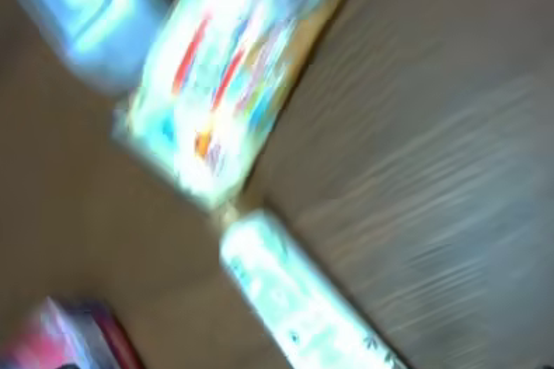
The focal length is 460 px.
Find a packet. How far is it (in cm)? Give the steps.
Position in the image: (229, 52)
Endpoints: (162, 30), (285, 95)
Span in pixels = sqrt((285 - 162)**2 + (95 - 30)**2) = 139 px
True span ~ 11.5 cm
Distance from the camera = focal length * true span / span in pixels = 460 * 11.5 / 139 = 38.1 cm
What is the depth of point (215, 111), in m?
0.363
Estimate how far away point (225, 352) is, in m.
0.371
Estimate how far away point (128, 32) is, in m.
0.402
